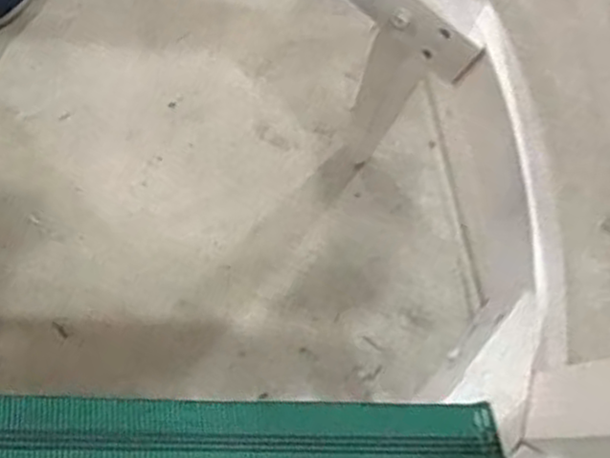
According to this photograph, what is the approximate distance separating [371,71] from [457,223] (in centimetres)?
30.6

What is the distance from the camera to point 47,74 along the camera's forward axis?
93.9 centimetres

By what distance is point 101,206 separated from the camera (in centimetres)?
89.3

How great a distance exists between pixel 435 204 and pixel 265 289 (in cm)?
25.7

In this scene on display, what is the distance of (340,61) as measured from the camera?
1.04 m

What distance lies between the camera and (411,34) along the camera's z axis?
24.11 inches

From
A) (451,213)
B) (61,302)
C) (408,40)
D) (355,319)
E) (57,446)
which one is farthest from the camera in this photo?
(451,213)

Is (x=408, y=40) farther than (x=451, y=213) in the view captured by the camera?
No

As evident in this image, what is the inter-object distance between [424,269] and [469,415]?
0.51 m

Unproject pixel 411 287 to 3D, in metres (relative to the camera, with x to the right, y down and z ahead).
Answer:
(0.119, 0.067, 0.974)

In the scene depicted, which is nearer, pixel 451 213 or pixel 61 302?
pixel 61 302

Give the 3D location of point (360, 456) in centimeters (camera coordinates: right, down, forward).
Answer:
(2.6, 12.3, 45.3)

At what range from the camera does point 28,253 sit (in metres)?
0.85

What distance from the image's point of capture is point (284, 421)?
44.5 cm

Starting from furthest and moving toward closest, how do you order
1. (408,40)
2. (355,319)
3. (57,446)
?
(355,319) → (408,40) → (57,446)

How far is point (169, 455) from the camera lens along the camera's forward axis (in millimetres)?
422

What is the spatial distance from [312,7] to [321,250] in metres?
0.36

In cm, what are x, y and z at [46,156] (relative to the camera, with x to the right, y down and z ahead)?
(-31.7, -8.7, 89.3)

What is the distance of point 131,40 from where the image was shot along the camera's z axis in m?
0.99

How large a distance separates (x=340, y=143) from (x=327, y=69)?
108 millimetres

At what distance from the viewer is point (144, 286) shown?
34.48 inches

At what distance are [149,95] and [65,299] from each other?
0.29 m
